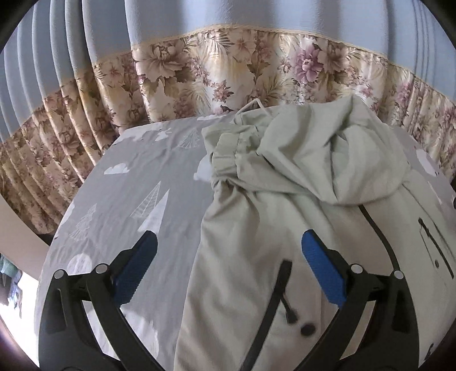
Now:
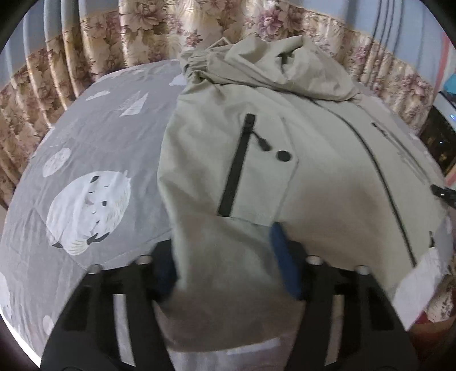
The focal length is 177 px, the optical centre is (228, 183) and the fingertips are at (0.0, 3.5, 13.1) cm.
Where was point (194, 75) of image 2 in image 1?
[221, 186]
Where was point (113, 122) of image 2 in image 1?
[131, 238]
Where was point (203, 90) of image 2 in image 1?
[232, 211]
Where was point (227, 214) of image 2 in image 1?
out of view
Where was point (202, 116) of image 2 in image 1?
[229, 276]
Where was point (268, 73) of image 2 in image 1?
[314, 185]
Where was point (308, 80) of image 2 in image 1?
[361, 188]
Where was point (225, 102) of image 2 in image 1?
[257, 236]
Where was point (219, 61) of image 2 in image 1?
[251, 167]
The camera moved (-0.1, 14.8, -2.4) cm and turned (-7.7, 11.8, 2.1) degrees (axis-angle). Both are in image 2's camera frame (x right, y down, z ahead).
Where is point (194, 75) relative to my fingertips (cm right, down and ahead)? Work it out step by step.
Match in image 1: (221, 186)
Lens distortion: too large to triangulate
Estimated depth ≈ 24.4 cm
Right of the camera ≈ -5.4 cm
Down from the camera ≈ -17.4 cm
From the fingertips = (right, down, depth) - fingertips = (-5.4, -17.4, 24.4) - (0.0, 3.5, 13.1) = (-5.4, -20.9, 11.3) cm
Would the fingertips close on that exact spot? no
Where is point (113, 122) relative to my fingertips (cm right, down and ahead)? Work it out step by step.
Match in image 1: (131, 238)
Lens distortion: too large to triangulate
Estimated depth ≈ 21.1 cm
Right of the camera ≈ -17.1 cm
Down from the camera ≈ -9.1 cm
From the fingertips = (right, down, depth) - fingertips = (-17.1, -9.1, 21.1) - (0.0, 3.5, 13.1) = (-17.1, -12.6, 8.0) cm
Would the fingertips close on that exact spot? no
